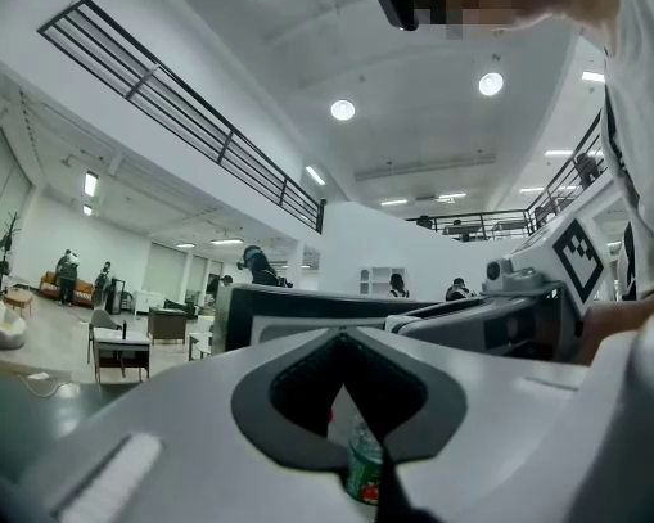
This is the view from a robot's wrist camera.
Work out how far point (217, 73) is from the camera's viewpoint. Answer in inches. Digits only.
85.6

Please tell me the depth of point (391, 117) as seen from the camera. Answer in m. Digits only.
4.151

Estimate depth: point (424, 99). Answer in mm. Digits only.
3425

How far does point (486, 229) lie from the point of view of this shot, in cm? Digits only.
491.9

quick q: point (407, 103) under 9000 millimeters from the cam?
Yes

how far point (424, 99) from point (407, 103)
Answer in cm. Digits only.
44.4

